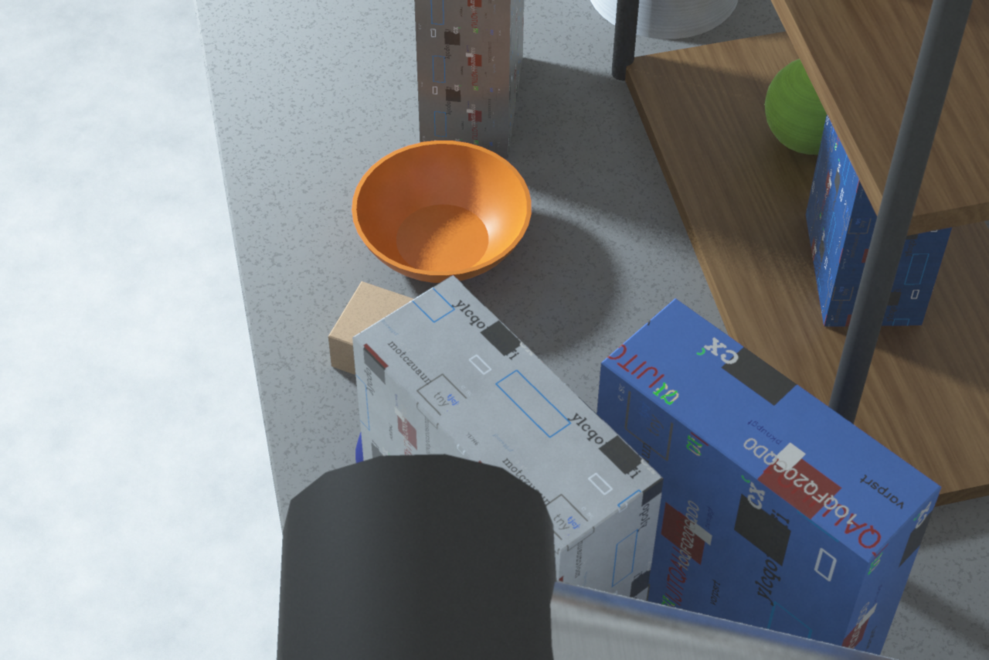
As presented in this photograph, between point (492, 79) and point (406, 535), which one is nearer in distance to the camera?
point (406, 535)

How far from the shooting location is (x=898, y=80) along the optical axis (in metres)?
0.92

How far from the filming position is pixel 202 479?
75.24 inches

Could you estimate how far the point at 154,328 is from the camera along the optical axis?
6.668 ft

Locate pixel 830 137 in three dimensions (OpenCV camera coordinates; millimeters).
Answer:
(207, -119, 1132)

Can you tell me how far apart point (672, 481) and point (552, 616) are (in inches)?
10.12

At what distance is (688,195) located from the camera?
1.23m

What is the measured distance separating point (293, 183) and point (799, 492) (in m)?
0.52

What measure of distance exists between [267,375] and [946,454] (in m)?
0.42

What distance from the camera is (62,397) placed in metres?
1.97

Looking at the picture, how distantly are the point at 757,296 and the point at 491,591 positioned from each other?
56.8 centimetres

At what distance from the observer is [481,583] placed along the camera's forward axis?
64.4 centimetres

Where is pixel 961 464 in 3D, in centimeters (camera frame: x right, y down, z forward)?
(27.9, 8.1, 109.6)

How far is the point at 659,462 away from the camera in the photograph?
0.91 meters

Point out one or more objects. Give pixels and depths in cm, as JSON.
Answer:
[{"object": "box", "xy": [762, 488], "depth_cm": 85.7}]

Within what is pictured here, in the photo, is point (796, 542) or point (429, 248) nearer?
point (796, 542)

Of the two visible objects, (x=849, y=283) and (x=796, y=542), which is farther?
(x=849, y=283)

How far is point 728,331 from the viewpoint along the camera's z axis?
1172 millimetres
